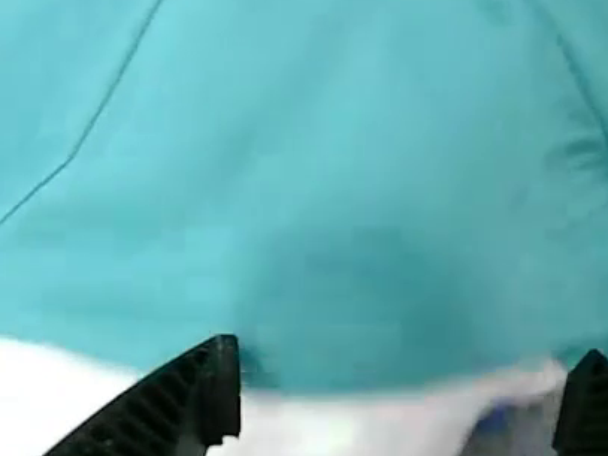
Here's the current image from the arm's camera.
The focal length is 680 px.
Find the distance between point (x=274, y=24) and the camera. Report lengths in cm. 20.2 cm
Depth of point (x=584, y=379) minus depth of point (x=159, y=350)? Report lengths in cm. -8.2 cm
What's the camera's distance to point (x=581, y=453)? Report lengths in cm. 9.5 cm
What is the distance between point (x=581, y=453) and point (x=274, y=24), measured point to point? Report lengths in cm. 14.8 cm
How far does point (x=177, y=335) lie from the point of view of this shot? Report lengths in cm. 19.4 cm
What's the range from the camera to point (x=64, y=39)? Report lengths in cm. 20.1 cm
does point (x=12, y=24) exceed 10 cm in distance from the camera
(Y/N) Y
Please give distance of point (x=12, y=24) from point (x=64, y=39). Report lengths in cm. 1.6 cm
